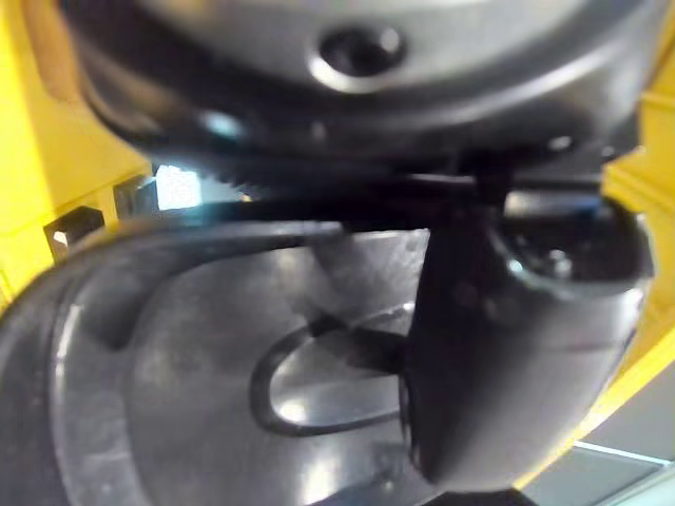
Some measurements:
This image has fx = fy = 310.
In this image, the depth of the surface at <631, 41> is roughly 0.037 meters.
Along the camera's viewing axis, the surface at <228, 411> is 0.095 meters out.
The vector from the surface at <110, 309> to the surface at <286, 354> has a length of 0.045 meters.
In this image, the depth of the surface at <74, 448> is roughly 0.071 meters.
